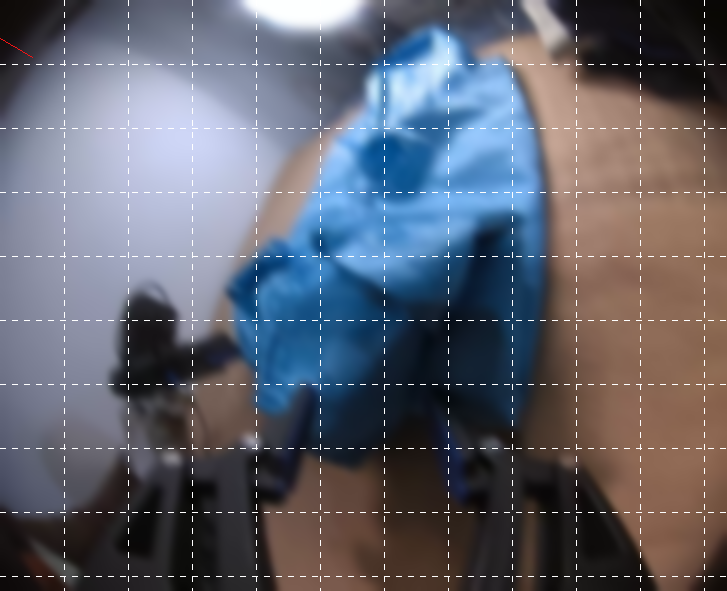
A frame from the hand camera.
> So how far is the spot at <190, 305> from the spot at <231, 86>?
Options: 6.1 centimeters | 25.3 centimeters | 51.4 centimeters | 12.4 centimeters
51.4 centimeters
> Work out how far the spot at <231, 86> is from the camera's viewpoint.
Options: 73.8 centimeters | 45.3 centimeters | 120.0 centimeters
45.3 centimeters
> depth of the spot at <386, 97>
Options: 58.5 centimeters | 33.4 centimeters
33.4 centimeters
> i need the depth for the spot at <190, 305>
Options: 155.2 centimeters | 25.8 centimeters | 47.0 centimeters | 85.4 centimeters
47.0 centimeters
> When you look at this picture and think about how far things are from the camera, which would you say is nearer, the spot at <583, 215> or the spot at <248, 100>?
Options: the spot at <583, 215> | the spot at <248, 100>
the spot at <583, 215>
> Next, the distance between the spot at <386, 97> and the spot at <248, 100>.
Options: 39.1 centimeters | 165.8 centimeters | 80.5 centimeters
39.1 centimeters
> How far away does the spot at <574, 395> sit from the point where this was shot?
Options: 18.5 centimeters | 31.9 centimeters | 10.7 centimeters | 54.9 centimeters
10.7 centimeters
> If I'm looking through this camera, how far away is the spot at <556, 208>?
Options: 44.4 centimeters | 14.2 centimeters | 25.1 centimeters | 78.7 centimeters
14.2 centimeters
